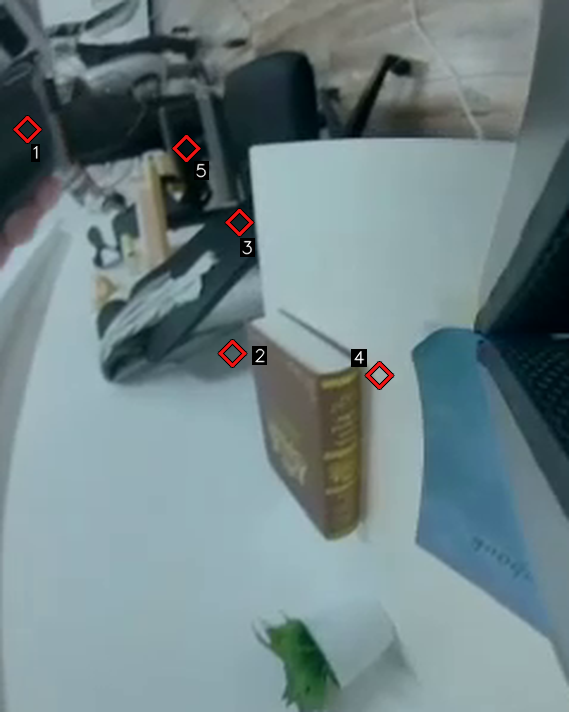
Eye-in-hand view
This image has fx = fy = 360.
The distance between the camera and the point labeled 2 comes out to one thousand one hundred ninety millimetres.
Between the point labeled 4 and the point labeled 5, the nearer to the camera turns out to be the point labeled 4.
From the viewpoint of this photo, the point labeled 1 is one hundred twenty-four millimetres away.
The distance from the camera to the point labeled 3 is one thousand one hundred sixty-four millimetres.
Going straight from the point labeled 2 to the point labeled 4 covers nine hundred twenty-nine millimetres.
